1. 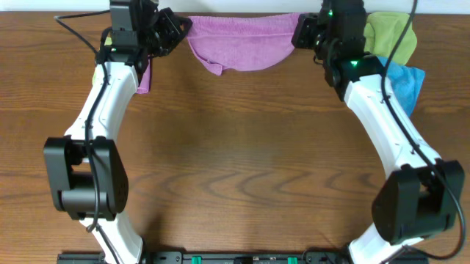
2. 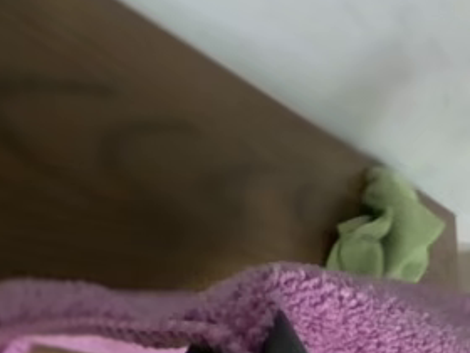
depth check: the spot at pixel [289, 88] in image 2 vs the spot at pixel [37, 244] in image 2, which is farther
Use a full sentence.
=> Between the spot at pixel [289, 88] in image 2 and the spot at pixel [37, 244] in image 2, the greater distance from the camera belongs to the spot at pixel [289, 88] in image 2.
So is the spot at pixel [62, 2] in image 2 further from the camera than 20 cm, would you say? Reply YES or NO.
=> YES.
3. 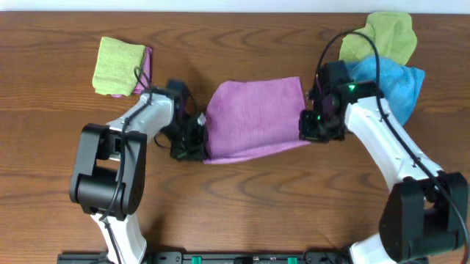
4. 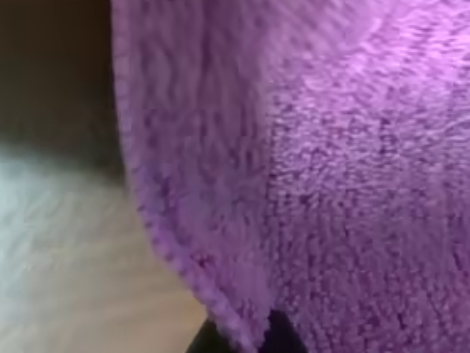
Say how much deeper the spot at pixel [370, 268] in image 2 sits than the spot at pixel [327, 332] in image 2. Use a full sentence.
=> The range offset of the spot at pixel [370, 268] in image 2 beyond the spot at pixel [327, 332] in image 2 is 49 cm.
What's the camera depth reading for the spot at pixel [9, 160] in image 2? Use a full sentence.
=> The range from the camera to the spot at pixel [9, 160] in image 2 is 30 cm.
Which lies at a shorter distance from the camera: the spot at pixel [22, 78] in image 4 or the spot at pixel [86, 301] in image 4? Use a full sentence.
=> Of the spot at pixel [22, 78] in image 4 and the spot at pixel [86, 301] in image 4, nearest the camera position is the spot at pixel [22, 78] in image 4.
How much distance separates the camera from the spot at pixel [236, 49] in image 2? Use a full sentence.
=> The estimated depth of the spot at pixel [236, 49] in image 2 from the camera is 46 cm.
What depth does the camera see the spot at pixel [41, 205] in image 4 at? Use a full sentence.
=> The camera is separated from the spot at pixel [41, 205] in image 4 by 8 cm.
